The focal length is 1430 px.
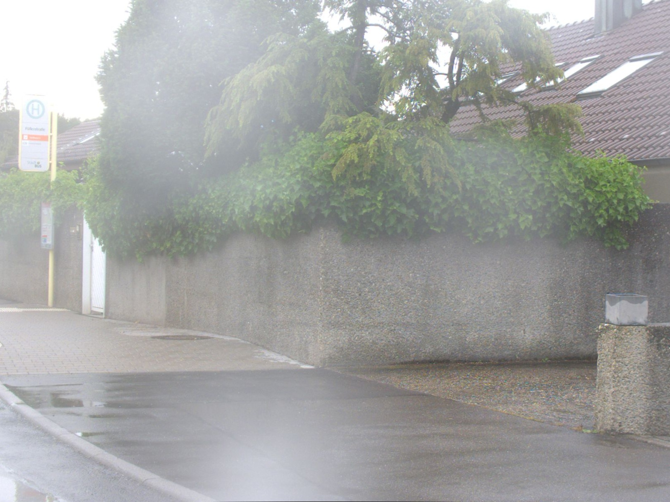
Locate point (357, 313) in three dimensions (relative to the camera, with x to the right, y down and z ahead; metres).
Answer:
(0.24, 0.66, 15.29)

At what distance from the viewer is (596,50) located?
30.5m

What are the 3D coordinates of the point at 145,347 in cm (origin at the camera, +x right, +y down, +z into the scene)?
(-215, 109, 1624)

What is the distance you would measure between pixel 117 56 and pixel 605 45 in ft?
47.5

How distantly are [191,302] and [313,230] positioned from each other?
4.20 m

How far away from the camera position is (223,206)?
683 inches

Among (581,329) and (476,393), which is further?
(581,329)

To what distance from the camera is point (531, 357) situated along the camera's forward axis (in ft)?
52.2

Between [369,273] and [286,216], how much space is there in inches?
45.5

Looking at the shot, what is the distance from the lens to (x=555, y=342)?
1599 cm

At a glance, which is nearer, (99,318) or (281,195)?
(281,195)

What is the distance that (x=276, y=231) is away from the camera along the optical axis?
1586 centimetres

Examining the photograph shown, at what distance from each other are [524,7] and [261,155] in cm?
419

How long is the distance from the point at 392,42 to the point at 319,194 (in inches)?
113

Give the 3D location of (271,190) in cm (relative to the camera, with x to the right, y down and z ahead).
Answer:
(-69, -66, 1575)

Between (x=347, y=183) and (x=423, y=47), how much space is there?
171 cm

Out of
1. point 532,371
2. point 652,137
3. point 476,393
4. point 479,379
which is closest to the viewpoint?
point 476,393

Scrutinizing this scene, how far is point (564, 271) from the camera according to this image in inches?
631

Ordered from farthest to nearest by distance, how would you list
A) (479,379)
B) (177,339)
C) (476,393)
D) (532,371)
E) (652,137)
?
(652,137) > (177,339) > (532,371) > (479,379) > (476,393)

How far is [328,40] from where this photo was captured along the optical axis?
53.3ft

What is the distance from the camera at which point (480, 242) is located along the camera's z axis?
15.7 m

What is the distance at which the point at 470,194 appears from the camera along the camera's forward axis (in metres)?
15.1

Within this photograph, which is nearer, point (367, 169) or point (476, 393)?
point (476, 393)
